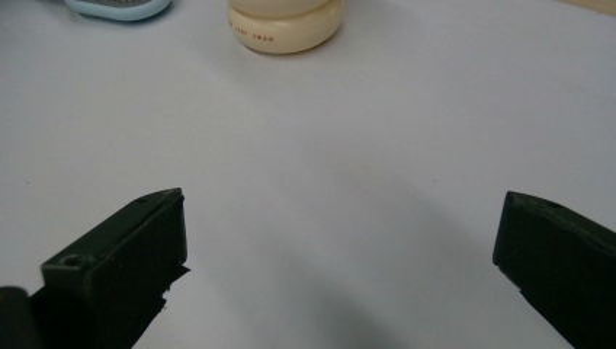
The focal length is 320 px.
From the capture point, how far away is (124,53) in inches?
11.49

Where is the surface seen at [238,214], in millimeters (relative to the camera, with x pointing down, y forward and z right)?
(24, 188, -41)

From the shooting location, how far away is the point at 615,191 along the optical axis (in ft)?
0.589

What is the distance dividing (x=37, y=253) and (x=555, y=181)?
308 mm

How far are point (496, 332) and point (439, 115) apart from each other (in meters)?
0.138

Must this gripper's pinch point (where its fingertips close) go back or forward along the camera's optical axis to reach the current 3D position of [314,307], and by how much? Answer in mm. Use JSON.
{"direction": "forward", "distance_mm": 43}

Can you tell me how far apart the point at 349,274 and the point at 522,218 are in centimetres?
9.9

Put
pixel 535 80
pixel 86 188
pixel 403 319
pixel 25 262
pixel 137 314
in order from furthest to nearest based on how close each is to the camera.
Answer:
pixel 535 80 → pixel 86 188 → pixel 25 262 → pixel 403 319 → pixel 137 314

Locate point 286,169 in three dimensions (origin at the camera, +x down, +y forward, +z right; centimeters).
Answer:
(-0.3, 20.4, -1.3)

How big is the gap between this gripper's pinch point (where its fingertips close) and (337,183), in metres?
0.083

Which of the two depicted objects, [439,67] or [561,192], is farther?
[439,67]

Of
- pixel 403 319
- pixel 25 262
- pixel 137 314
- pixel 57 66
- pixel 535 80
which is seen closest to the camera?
pixel 137 314

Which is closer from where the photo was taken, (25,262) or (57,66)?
(25,262)

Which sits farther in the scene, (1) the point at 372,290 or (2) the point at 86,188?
(2) the point at 86,188

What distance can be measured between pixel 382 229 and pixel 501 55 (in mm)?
187

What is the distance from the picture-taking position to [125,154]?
8.68 inches

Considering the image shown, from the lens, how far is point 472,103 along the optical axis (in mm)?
225

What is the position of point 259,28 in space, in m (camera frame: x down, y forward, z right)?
(-0.115, 0.247, -0.038)

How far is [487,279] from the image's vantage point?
0.157 meters

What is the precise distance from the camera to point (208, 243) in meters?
0.178

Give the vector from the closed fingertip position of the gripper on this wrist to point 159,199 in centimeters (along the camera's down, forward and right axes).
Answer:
(0.0, -3.4, -4.6)

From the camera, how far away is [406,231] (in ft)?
0.572

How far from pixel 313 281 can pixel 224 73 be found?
187 mm

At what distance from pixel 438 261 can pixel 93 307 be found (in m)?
0.154

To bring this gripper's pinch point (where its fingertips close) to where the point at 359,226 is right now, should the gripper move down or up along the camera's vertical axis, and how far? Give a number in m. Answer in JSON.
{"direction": "down", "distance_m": 0.023}

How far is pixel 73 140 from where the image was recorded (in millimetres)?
233

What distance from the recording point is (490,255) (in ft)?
0.538
